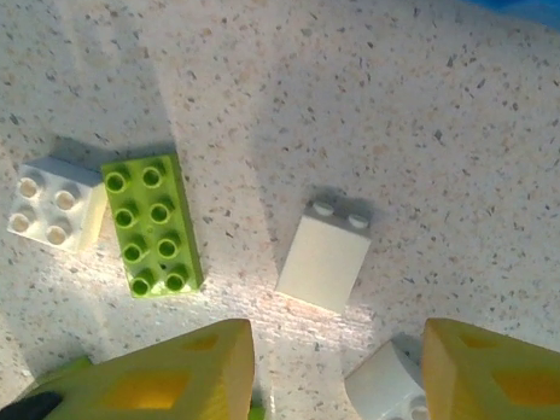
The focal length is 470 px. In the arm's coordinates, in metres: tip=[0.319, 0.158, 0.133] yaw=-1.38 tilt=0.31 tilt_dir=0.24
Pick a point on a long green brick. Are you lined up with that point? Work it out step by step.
Long green brick: at (151, 223)
Going straight down, the gripper lands at: (341, 205)
Error right in the image ≈ -0.084 m
Error up in the image ≈ -0.005 m
Image right, in the arm's axes = (cos(yaw), sin(yaw)) = (cos(-1.38), sin(-1.38)) = (0.190, -0.982)
Image up, in the arm's axes = (-sin(yaw), cos(yaw)) = (0.982, 0.190)
Move = error right × image right + error up × image up = -0.084 × (0.190, -0.982) + (-0.005) × (0.982, 0.190) = (-0.021, 0.082) m
Goal = tip + move = (0.319, 0.158) + (-0.021, 0.082) = (0.298, 0.240) m
Distance to move = √((-0.021)² + 0.082²) = 0.085 m
Lined up (within 0.02 m)? 0.085 ≥ 0.02, so no
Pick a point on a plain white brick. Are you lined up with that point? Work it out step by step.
Plain white brick: at (325, 260)
Going straight down, the gripper lands at: (341, 205)
Error right in the image ≈ -0.007 m
Error up in the image ≈ -0.020 m
Image right, in the arm's axes = (cos(yaw), sin(yaw)) = (cos(-1.38), sin(-1.38)) = (0.190, -0.982)
Image up, in the arm's axes = (-sin(yaw), cos(yaw)) = (0.982, 0.190)
Move = error right × image right + error up × image up = -0.007 × (0.190, -0.982) + (-0.020) × (0.982, 0.190) = (-0.021, 0.003) m
Goal = tip + move = (0.319, 0.158) + (-0.021, 0.003) = (0.298, 0.161) m
Distance to move = √((-0.021)² + 0.003²) = 0.021 m
Lined up (within 0.02 m)? 0.021 ≥ 0.02, so no
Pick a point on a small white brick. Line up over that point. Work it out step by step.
Small white brick: at (52, 202)
Going straight down, the gripper lands at: (341, 205)
Error right in the image ≈ -0.122 m
Error up in the image ≈ 0.007 m
Image right, in the arm's axes = (cos(yaw), sin(yaw)) = (cos(-1.38), sin(-1.38)) = (0.190, -0.982)
Image up, in the arm's axes = (-sin(yaw), cos(yaw)) = (0.982, 0.190)
Move = error right × image right + error up × image up = -0.122 × (0.190, -0.982) + 0.007 × (0.982, 0.190) = (-0.016, 0.121) m
Goal = tip + move = (0.319, 0.158) + (-0.016, 0.121) = (0.303, 0.279) m
Distance to move = √((-0.016)² + 0.121²) = 0.122 m
Lined up before the move (within 0.02 m)? 0.122 ≥ 0.02, so no
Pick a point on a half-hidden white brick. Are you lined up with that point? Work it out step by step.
Half-hidden white brick: at (388, 392)
Going straight down, the gripper lands at: (341, 205)
Error right in the image ≈ 0.019 m
Error up in the image ≈ -0.084 m
Image right, in the arm's axes = (cos(yaw), sin(yaw)) = (cos(-1.38), sin(-1.38)) = (0.190, -0.982)
Image up, in the arm's axes = (-sin(yaw), cos(yaw)) = (0.982, 0.190)
Move = error right × image right + error up × image up = 0.019 × (0.190, -0.982) + (-0.084) × (0.982, 0.190) = (-0.079, -0.035) m
Goal = tip + move = (0.319, 0.158) + (-0.079, -0.035) = (0.240, 0.123) m
Distance to move = √((-0.079)² + (-0.035)²) = 0.086 m
Lined up (within 0.02 m)? 0.086 ≥ 0.02, so no
